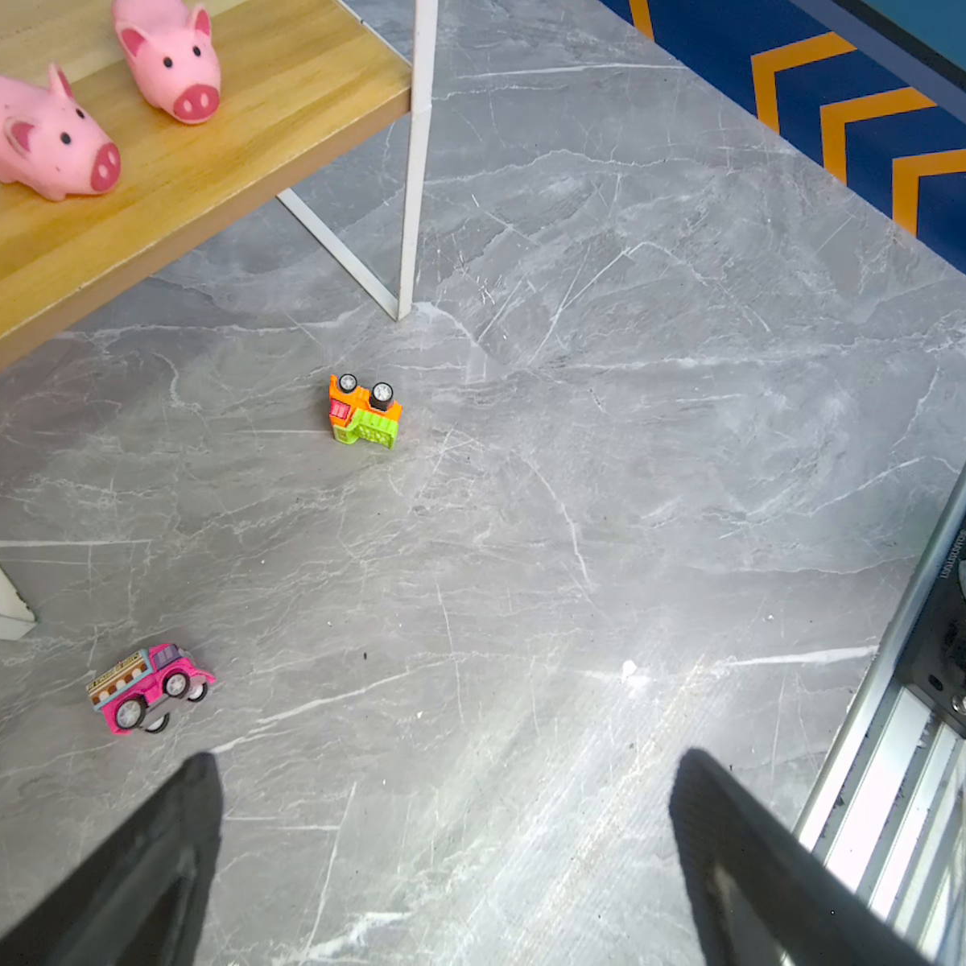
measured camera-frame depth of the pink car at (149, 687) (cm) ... 26.8
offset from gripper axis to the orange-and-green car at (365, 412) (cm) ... 4.9 to the left; 3.0 down
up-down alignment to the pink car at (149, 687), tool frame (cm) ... 12.1 down
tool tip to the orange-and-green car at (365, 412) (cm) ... 25.7
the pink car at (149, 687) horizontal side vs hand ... left
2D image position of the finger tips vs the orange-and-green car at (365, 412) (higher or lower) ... lower
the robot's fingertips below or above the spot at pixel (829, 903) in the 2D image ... above
